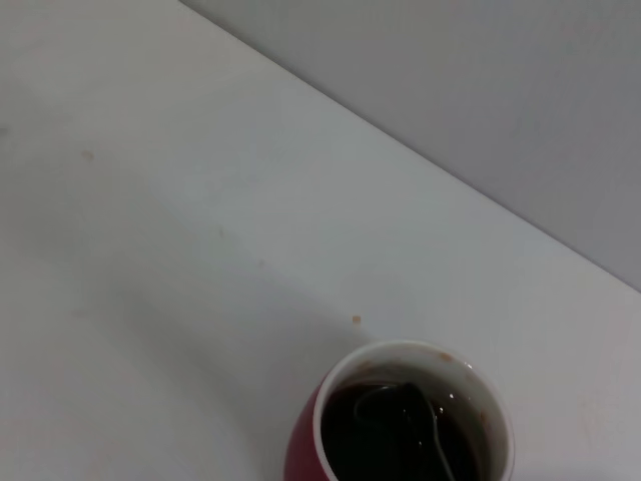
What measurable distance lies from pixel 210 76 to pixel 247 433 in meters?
0.289

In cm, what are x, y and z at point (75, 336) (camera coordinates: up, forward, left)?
(-5.2, 33.5, 13.8)

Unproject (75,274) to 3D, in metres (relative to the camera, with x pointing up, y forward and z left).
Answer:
(-0.019, 0.359, 0.148)

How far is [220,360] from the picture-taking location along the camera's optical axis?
338 millimetres

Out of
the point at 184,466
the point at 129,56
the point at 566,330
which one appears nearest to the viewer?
the point at 184,466

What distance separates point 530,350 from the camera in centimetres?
36.9

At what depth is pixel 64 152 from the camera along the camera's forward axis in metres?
0.414

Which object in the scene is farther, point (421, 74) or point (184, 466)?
point (421, 74)

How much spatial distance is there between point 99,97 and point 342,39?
0.601ft

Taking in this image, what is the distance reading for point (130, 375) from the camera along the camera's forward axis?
326mm

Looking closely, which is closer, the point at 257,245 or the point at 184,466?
the point at 184,466

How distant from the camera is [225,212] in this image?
402 mm

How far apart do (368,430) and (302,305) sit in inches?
3.39

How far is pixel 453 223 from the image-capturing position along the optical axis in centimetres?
42.2

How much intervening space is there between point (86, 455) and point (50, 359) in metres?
0.058

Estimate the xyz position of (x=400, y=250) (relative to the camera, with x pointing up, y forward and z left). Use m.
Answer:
(-0.005, 0.402, -0.048)

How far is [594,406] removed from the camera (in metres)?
0.353

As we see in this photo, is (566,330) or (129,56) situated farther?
(129,56)

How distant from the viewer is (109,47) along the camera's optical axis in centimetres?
48.8

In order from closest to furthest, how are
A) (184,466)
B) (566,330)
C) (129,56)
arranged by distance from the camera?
(184,466)
(566,330)
(129,56)

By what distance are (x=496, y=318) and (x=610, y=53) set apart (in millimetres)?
164

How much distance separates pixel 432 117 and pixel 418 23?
0.068m

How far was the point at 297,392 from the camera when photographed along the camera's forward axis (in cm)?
33.3
